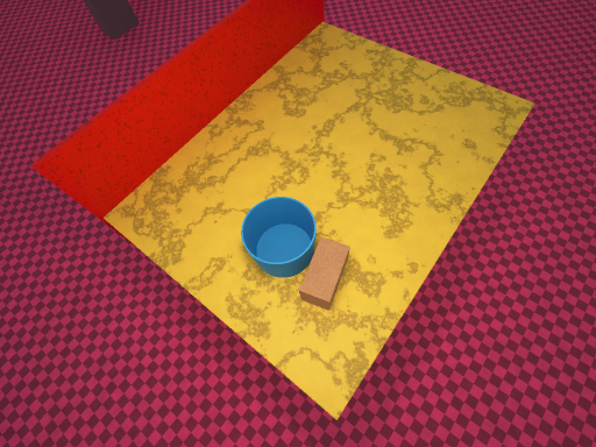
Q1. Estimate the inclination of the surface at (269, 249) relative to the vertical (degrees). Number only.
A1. 90

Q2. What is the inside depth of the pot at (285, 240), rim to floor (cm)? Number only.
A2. 14

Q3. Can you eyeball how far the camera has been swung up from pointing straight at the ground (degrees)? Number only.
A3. 28

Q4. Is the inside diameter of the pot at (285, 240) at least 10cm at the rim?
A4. Yep.

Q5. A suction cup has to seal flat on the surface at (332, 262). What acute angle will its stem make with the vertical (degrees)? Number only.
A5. 0

